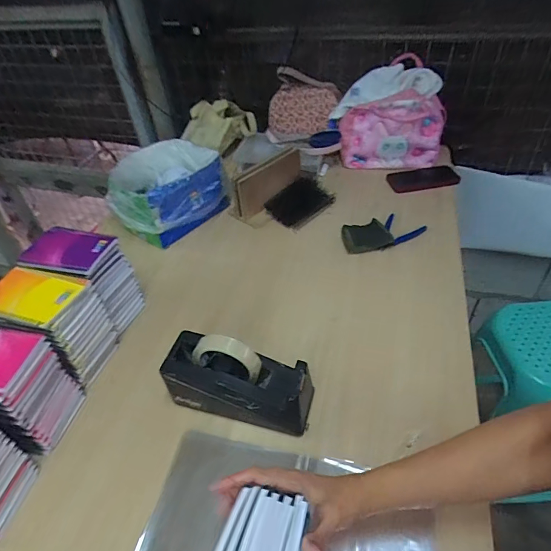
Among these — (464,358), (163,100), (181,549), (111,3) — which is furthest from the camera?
(163,100)

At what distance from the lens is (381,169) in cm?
116.1

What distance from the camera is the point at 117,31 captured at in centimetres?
110.9

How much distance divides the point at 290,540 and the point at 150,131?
1321 millimetres

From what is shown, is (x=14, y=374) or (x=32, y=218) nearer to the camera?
(x=14, y=374)

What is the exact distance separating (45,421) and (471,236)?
1.303m

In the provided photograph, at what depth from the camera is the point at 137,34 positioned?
1.132m

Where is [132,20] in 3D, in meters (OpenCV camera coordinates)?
(-0.399, -0.710, 1.101)

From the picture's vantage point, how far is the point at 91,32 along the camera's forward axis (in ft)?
3.837

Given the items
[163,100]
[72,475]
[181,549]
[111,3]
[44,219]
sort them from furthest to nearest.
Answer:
1. [44,219]
2. [163,100]
3. [111,3]
4. [72,475]
5. [181,549]

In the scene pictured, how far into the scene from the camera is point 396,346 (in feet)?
2.383

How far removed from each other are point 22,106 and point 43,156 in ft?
0.737

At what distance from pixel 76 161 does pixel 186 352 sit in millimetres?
1458

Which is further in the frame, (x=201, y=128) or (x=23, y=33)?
(x=23, y=33)

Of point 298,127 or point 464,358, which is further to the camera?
point 298,127

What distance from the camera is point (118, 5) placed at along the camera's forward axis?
1.067 m

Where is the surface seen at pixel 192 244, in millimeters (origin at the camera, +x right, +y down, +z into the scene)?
(-181, -68, 866)

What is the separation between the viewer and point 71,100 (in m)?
1.451

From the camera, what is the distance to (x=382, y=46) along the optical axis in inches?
44.30

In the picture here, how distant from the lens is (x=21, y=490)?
52.2 centimetres

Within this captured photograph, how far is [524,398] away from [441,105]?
2.562ft

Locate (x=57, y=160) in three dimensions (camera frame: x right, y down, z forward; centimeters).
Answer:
(-95.5, -50.5, 172.9)

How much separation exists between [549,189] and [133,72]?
1.319 meters
